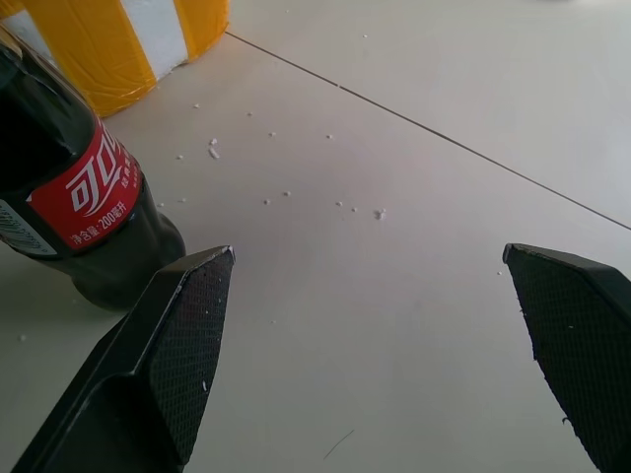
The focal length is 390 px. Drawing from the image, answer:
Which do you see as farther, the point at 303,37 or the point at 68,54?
the point at 303,37

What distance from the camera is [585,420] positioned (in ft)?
0.232

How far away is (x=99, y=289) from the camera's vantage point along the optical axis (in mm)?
182

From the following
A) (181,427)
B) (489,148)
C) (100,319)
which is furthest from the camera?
(489,148)

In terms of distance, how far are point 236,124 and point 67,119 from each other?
0.558 ft

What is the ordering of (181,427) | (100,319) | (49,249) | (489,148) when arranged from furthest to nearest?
(489,148)
(100,319)
(49,249)
(181,427)

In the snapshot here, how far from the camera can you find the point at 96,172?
130mm

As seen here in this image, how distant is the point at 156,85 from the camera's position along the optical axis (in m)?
0.298

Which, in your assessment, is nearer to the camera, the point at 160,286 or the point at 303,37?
the point at 160,286

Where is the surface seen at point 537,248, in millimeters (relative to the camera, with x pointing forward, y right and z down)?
(96, 56, 3)

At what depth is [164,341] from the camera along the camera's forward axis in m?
0.062

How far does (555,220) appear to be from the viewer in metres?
0.256

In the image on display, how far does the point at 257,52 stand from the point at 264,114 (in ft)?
0.244

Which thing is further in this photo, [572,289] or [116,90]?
[116,90]

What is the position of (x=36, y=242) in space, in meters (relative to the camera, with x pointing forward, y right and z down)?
(0.133, -0.095, 0.002)

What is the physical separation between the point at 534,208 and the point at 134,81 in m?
0.289

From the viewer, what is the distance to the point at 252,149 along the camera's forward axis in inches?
10.66

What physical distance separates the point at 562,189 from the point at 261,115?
0.220m

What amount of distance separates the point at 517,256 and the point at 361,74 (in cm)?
25.9

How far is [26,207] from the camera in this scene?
0.120 m

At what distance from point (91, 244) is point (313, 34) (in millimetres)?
279

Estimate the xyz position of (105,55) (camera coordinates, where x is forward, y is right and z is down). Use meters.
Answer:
(0.244, -0.131, -0.115)

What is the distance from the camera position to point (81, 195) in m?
0.129
